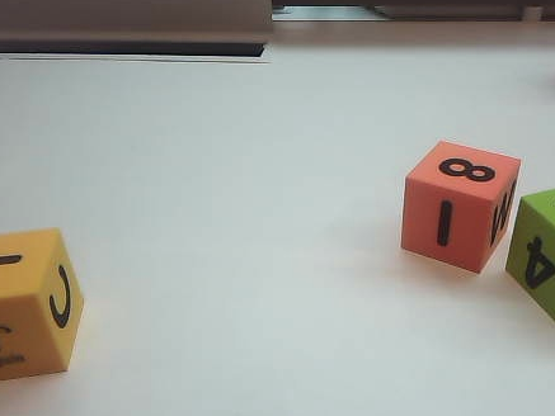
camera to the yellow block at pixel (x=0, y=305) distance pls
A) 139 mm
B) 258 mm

B

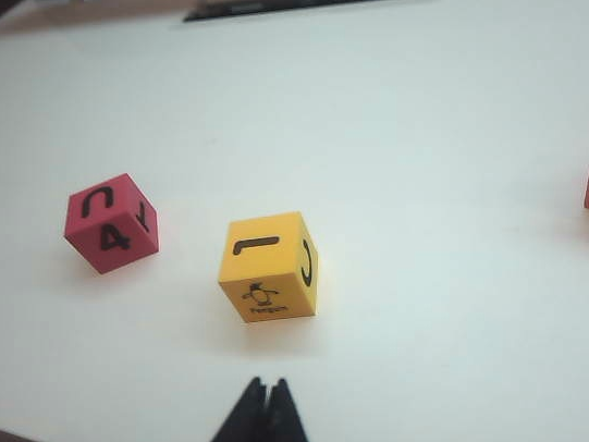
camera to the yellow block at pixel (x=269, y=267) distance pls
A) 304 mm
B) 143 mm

A

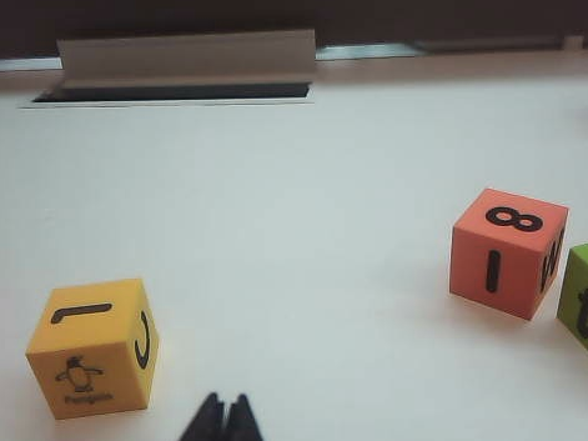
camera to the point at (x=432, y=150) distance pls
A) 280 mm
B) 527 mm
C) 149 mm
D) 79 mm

B

